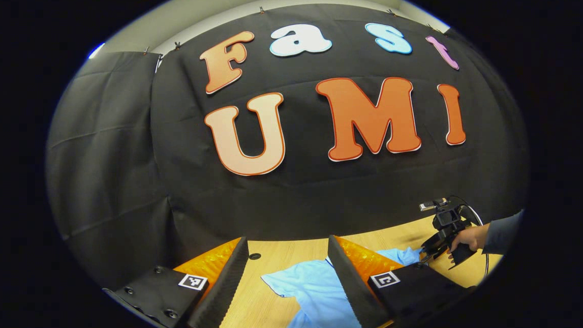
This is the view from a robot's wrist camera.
Question: camera to the spot at pixel (355, 219) distance pls
Don't use digits.
Answer: sixty-one centimetres

Question: Compare the spot at pixel (367, 119) with the black cloth wall @ (317, 199): which one is closer to the camera?
Answer: the spot at pixel (367, 119)

Question: the camera and the spot at pixel (397, 211) less than 130 centimetres apart?
Answer: yes

